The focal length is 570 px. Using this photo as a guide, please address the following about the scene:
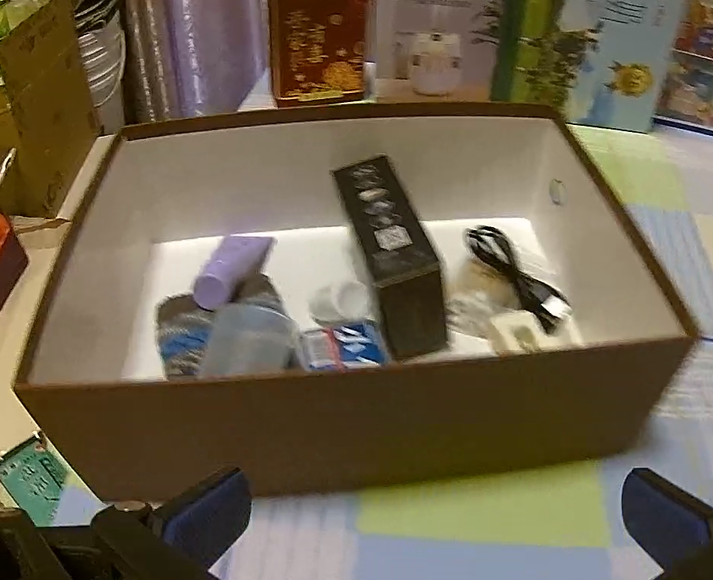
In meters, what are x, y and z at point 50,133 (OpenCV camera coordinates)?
(-0.652, -0.336, 1.054)

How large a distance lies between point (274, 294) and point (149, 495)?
16.3cm

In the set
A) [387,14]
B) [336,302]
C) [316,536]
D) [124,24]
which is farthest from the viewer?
[124,24]

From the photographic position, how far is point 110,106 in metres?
1.42

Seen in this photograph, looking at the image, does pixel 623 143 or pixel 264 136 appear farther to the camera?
pixel 623 143

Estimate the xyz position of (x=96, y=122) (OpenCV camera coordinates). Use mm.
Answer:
(-674, -433, 1318)

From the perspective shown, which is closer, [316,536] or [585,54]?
[316,536]

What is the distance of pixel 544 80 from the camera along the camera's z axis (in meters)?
0.59

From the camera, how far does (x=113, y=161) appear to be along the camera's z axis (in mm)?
384

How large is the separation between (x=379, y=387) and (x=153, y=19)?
1.52 m

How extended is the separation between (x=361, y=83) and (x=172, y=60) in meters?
1.13

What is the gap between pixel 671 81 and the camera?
1.948ft

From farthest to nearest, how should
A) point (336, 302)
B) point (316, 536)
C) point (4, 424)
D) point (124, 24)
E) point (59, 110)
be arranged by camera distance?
point (124, 24)
point (59, 110)
point (4, 424)
point (336, 302)
point (316, 536)

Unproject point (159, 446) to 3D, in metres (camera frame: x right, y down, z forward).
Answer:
(-0.099, 0.075, 0.264)

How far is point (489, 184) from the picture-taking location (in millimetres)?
462

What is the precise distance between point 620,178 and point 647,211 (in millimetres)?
56

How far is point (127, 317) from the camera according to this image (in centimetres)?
40.1

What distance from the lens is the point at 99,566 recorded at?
0.268 feet

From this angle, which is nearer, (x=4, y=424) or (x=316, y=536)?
(x=316, y=536)

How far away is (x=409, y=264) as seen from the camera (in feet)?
1.09

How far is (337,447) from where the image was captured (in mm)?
277

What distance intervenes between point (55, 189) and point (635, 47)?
42.70 inches

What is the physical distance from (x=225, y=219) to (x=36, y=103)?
31.80 inches
